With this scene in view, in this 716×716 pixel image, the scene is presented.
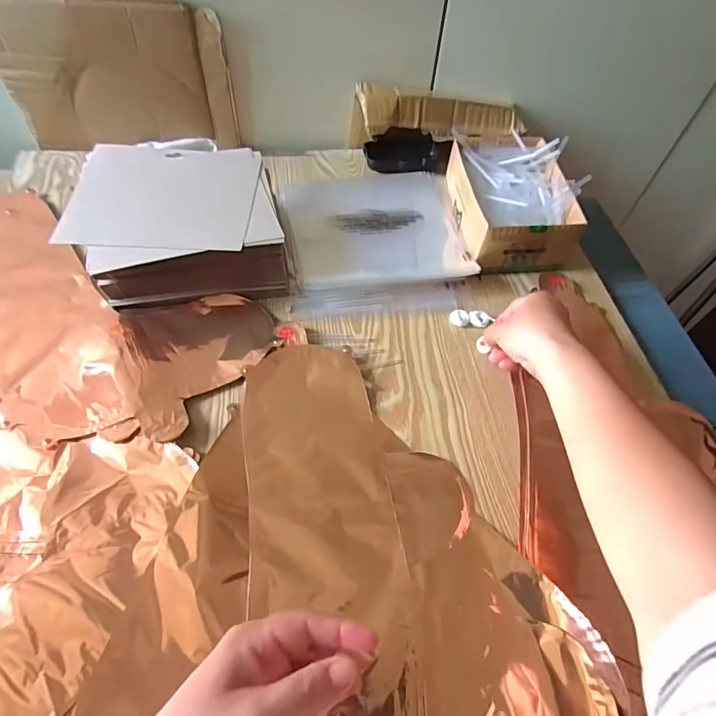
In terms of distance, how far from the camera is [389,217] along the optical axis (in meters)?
0.60

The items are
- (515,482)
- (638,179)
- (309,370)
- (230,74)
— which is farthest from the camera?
(638,179)

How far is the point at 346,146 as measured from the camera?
725mm

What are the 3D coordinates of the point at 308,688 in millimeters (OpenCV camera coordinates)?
(-25, 168, 202)

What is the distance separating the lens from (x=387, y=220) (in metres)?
0.60

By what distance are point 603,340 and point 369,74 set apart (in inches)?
20.43

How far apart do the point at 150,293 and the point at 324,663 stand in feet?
1.42

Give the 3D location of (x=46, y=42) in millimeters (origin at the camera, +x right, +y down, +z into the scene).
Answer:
(-383, -383, 579)

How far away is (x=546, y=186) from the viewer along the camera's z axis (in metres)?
0.58

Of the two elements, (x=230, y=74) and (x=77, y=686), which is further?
(x=230, y=74)

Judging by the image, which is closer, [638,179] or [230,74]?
[230,74]

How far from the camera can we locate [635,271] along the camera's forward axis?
1.966 ft

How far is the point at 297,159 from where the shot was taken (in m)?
0.71

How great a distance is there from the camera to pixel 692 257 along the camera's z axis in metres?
1.08

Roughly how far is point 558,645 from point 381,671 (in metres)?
0.14

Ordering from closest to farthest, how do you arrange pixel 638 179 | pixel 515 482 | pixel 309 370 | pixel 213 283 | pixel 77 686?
pixel 77 686
pixel 515 482
pixel 309 370
pixel 213 283
pixel 638 179

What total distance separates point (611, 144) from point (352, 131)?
55.4 centimetres

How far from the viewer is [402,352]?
48.5 centimetres

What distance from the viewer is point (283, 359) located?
0.46 metres

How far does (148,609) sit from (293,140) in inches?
25.99

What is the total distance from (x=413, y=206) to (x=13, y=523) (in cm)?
57.4

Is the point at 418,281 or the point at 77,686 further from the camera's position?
the point at 418,281

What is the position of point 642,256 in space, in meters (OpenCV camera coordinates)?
(0.740, -0.256, 1.147)
